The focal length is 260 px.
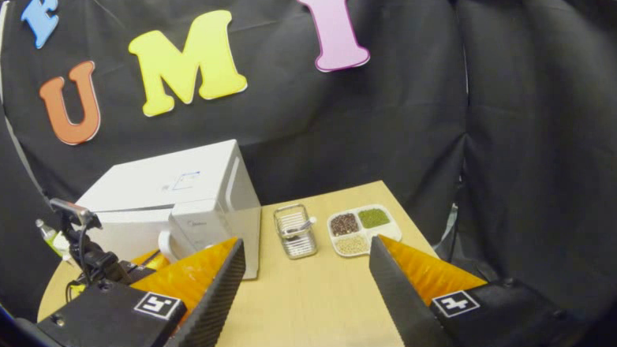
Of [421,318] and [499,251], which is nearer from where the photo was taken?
[421,318]

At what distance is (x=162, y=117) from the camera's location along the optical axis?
0.702 metres

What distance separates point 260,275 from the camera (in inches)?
20.01

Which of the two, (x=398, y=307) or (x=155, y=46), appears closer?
(x=398, y=307)

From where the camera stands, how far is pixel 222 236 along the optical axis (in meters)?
0.405

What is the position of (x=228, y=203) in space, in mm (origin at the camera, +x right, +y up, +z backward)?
(-146, -66, -447)

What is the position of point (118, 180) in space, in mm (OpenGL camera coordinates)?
(-472, -38, -504)

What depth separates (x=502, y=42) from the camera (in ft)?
1.637

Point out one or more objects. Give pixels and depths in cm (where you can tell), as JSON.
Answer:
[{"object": "divided dish", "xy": [360, 227], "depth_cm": 58.1}, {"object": "wire basket", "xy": [295, 230]}]

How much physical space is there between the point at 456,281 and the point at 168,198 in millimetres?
450

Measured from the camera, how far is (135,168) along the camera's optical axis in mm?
571

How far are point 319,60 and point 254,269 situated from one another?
2.170ft

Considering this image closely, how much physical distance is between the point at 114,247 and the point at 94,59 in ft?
2.297

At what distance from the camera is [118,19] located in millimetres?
496

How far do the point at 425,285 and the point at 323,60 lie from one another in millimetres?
739

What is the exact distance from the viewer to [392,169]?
890mm

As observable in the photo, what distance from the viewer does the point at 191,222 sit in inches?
14.94

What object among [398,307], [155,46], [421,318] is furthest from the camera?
[155,46]
